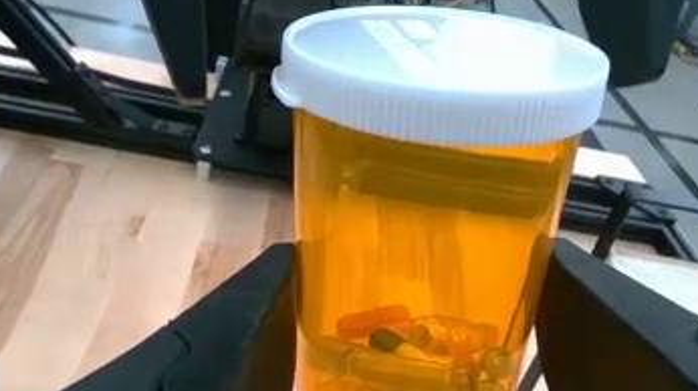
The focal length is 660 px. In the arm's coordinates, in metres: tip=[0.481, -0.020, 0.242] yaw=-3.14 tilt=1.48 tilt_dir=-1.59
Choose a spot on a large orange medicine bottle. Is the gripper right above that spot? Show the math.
Large orange medicine bottle: at (444, 97)
Where the gripper would land: (411, 271)
Error right in the picture ~ -0.008 m, ignoring height (the point only appears right of the landing spot because of the viewpoint)
Error up in the picture ~ -0.019 m, ignoring height (the point only appears above the landing spot because of the viewpoint)
Picture right, in the arm's axes = (cos(yaw), sin(yaw)) = (cos(-3.14), sin(-3.14)) = (-1.000, -0.002)
Picture up, in the arm's axes = (-sin(yaw), cos(yaw)) = (0.002, -1.000)
Move = error right * picture right + error up * picture up = -0.008 * (-1.000, -0.002) + (-0.019) * (0.002, -1.000) = (0.008, 0.019) m
Target = tip + move = (0.481, -0.020) + (0.008, 0.019) = (0.489, -0.001) m
Length of the move = sqrt(0.008**2 + 0.019**2) = 0.021 m
Lined up (within 0.02 m)? 0.021 >= 0.02, so no
